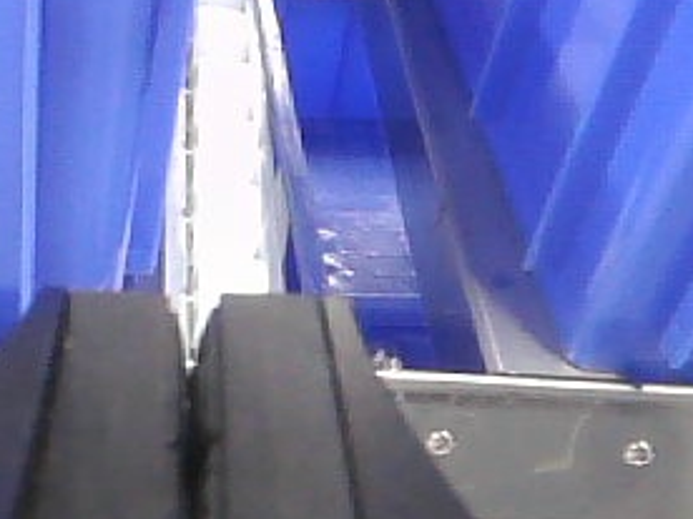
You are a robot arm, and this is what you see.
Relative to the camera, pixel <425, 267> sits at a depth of 40.2 centimeters.
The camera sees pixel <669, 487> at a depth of 38.3 centimeters.
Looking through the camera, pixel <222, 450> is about 9.4 centimeters away.
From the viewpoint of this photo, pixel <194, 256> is 43.4 centimeters away.
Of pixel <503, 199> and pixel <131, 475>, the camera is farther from pixel <503, 199>.
